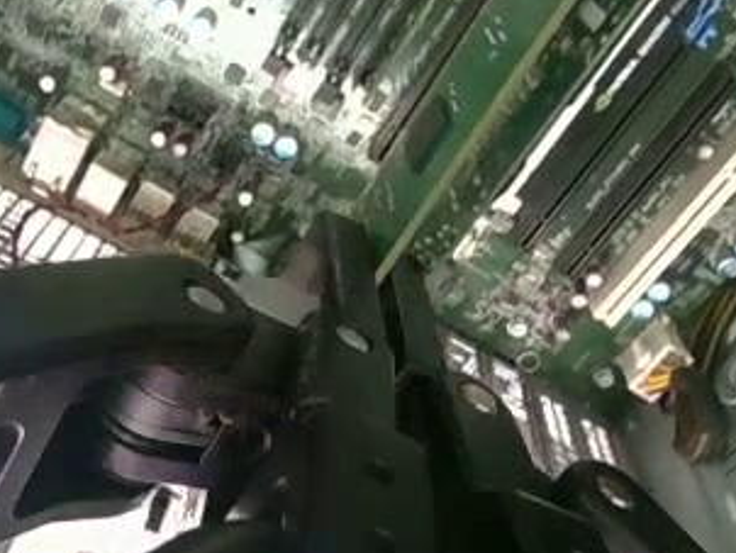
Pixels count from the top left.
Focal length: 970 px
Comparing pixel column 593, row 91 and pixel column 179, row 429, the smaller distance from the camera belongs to pixel column 179, row 429.
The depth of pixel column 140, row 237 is 338 millimetres.
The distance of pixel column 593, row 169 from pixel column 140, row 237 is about 160 millimetres.
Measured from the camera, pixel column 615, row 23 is 259 millimetres away.
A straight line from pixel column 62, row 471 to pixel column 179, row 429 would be 15 millimetres long.
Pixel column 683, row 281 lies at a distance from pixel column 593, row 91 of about 126 millimetres.
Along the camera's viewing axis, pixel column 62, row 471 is 103 millimetres out.
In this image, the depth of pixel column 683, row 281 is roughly 367 millimetres.
